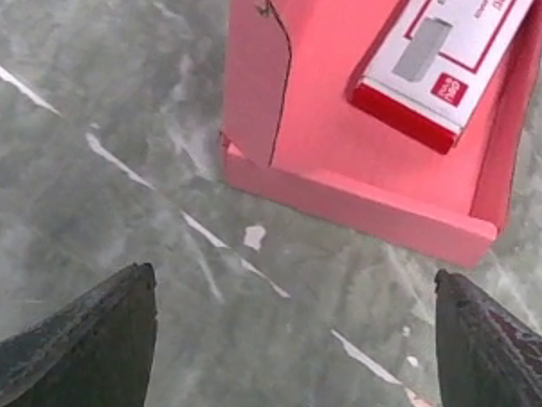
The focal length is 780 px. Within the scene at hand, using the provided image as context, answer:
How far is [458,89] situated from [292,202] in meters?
0.065

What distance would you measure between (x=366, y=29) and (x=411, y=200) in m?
0.078

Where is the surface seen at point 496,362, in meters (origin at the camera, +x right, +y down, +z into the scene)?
(0.029, 0.020, 0.097)

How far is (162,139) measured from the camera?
25.3 cm

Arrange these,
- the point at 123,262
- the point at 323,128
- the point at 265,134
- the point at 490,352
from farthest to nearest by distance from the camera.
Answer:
the point at 323,128
the point at 123,262
the point at 265,134
the point at 490,352

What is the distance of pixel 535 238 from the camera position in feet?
0.809

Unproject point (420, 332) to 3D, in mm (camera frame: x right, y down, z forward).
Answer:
(45, 39, 232)

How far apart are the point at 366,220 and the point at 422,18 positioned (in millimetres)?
73

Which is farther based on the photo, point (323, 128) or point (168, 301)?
point (323, 128)

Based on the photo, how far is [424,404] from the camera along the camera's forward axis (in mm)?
223

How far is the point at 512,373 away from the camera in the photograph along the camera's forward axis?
0.093 metres

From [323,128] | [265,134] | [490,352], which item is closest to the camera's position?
[490,352]

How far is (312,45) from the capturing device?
26.9 centimetres

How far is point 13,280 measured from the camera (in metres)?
0.232

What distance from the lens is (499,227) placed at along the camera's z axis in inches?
8.92

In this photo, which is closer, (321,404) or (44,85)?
(321,404)

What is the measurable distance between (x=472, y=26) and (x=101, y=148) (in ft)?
0.422

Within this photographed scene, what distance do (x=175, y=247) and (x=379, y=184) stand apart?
0.067m

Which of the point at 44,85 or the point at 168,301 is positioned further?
the point at 44,85

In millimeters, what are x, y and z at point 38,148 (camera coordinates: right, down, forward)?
(-72, -17, 249)

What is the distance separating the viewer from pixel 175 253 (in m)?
0.238

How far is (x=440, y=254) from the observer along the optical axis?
238mm

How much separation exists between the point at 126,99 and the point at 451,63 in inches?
4.21
